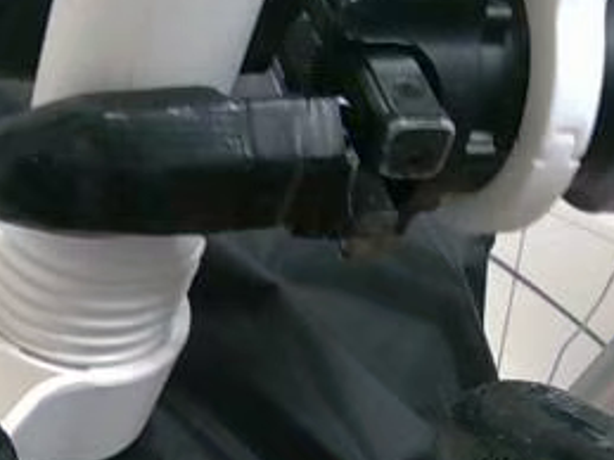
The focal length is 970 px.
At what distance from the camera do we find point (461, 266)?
31.3cm

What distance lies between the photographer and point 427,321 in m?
0.296

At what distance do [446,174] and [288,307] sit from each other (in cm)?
8.8

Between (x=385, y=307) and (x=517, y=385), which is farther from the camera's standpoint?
(x=385, y=307)

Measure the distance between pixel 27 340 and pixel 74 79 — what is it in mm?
51

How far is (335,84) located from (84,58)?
0.045 metres

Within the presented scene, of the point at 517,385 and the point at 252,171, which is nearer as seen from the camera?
the point at 517,385

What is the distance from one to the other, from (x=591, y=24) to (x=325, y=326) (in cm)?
11.4

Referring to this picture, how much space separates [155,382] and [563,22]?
10.5cm

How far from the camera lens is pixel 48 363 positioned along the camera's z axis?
0.609 feet

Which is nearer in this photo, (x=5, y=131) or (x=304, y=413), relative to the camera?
(x=5, y=131)

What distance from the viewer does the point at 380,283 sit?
0.299m

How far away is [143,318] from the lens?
192mm

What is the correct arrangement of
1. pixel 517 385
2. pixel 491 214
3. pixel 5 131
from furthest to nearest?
pixel 491 214
pixel 5 131
pixel 517 385

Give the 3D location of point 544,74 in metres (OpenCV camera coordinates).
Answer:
(0.041, -0.027, 0.184)

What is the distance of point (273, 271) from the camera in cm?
28.3

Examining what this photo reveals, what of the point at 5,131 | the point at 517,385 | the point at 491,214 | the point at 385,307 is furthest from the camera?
the point at 385,307

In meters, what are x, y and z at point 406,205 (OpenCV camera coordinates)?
(0.018, -0.004, 0.189)

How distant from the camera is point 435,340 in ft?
0.958

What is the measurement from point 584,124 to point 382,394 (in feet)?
0.307

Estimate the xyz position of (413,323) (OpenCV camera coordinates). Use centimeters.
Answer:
(3.1, 2.8, 29.2)

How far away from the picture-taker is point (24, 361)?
0.602ft

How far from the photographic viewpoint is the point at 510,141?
189 mm
